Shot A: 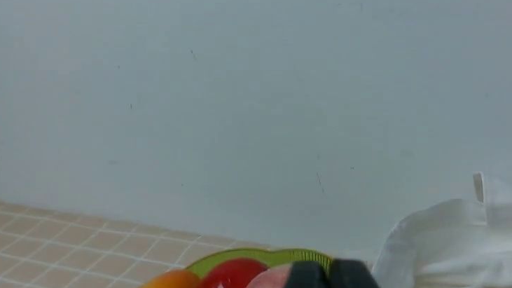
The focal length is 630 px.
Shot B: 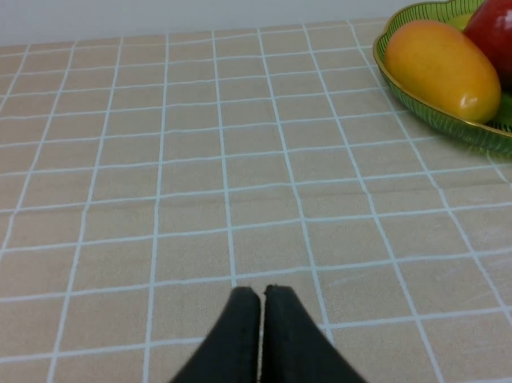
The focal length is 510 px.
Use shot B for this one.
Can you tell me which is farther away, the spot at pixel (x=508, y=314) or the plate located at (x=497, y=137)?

The plate located at (x=497, y=137).

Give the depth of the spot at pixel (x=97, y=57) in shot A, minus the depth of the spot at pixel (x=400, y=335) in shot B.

50.1cm.

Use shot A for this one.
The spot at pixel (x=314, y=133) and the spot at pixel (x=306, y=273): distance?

About 55.2cm.

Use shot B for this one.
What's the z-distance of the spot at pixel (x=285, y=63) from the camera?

About 48.6cm.

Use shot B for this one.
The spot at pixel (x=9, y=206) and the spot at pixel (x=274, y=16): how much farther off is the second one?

About 20.1cm.

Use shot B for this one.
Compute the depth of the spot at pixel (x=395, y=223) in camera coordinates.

About 31.8cm.

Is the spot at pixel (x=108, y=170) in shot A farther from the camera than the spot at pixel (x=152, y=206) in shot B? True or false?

True.

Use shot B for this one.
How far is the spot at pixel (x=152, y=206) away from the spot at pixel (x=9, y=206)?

About 9.8cm.

